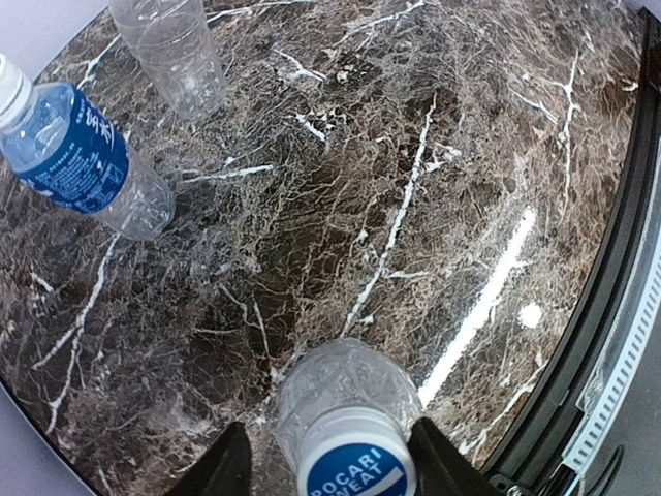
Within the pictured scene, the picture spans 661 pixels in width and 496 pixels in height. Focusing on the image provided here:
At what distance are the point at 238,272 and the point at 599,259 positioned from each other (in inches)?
14.51

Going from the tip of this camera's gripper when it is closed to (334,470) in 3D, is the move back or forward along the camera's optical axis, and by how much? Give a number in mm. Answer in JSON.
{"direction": "back", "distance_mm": 20}

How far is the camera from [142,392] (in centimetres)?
27.2

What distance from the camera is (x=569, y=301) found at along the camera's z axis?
0.29 metres

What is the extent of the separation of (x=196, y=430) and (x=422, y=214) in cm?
27.6

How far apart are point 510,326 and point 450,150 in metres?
0.17

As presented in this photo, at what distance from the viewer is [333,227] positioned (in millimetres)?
302

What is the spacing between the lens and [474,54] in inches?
13.60

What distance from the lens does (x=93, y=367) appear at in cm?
27.5

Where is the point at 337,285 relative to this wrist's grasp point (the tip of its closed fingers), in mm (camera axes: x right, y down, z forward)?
(10, -24, 200)

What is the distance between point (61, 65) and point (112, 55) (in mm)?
90

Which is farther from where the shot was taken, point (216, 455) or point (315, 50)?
point (315, 50)

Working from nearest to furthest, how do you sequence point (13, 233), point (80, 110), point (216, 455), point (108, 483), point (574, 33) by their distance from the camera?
point (216, 455) < point (80, 110) < point (108, 483) < point (13, 233) < point (574, 33)

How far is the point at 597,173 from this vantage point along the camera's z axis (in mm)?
319

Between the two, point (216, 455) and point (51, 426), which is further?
point (51, 426)

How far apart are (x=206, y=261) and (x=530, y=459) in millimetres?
360

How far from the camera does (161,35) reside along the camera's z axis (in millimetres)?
195

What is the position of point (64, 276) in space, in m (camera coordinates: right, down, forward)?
(-0.259, 0.027, 0.291)

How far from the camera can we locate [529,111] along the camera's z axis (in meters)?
0.33

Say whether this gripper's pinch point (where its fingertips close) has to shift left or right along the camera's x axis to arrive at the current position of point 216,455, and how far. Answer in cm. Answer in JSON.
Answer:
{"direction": "left", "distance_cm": 2.6}

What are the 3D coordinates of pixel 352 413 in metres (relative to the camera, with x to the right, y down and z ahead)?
(0.008, 0.042, 0.084)

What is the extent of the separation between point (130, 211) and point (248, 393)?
0.566ft

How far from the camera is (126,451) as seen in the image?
0.26 metres

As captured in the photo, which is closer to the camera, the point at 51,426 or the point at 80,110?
the point at 80,110

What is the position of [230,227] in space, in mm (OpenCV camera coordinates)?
(-79, -19, 302)

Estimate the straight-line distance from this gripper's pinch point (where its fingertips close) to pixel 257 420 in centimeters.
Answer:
20.7

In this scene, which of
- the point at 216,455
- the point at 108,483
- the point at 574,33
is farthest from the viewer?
the point at 574,33
